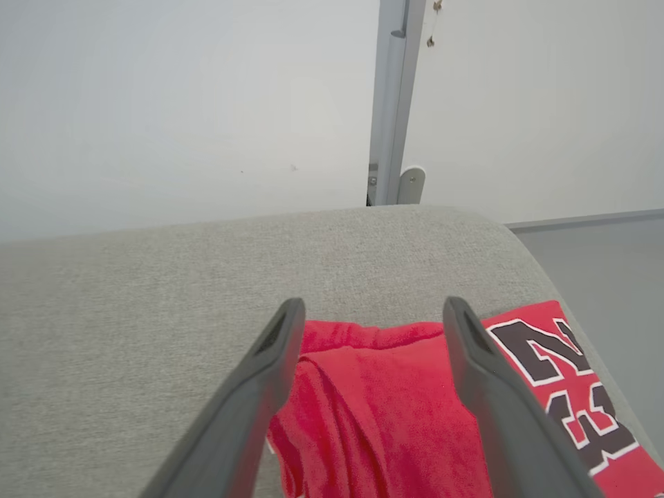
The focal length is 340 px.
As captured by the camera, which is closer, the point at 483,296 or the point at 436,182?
the point at 483,296

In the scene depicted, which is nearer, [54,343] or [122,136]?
[54,343]

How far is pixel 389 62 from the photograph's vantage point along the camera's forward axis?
0.430 meters

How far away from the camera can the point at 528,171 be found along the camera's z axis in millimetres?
631

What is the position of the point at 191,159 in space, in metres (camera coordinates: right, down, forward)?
(-0.170, -0.109, 0.431)

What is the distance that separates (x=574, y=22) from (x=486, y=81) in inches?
5.47

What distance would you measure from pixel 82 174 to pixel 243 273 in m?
0.264

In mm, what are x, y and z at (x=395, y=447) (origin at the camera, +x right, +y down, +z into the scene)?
(31, 97, 165)

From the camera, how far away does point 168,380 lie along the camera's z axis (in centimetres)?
23.6

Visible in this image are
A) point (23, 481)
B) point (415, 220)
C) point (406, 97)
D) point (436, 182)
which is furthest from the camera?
point (436, 182)

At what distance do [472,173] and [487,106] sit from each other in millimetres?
133

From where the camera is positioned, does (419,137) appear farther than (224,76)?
Yes

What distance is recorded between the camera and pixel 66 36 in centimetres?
31.2

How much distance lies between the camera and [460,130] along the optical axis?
1.737ft

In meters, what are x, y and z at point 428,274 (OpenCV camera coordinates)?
(0.088, 0.024, 0.307)

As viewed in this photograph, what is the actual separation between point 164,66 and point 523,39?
1.477 feet

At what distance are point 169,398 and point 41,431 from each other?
73 millimetres

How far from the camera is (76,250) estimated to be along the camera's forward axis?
315 millimetres

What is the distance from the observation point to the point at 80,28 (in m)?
0.310

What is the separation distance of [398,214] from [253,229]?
0.151 m

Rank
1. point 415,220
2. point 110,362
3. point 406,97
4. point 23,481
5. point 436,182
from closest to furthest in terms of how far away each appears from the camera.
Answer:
point 23,481, point 110,362, point 415,220, point 406,97, point 436,182

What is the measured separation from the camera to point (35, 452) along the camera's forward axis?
0.206 meters

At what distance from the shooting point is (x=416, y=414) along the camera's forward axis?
174 mm
